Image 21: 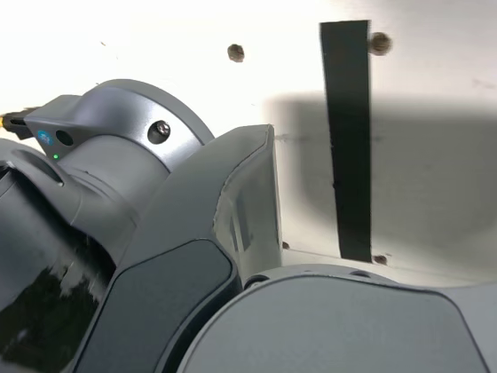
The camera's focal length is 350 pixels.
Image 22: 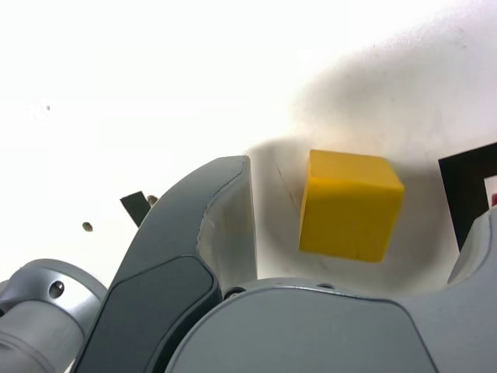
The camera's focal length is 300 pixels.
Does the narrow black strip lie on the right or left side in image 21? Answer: Right.
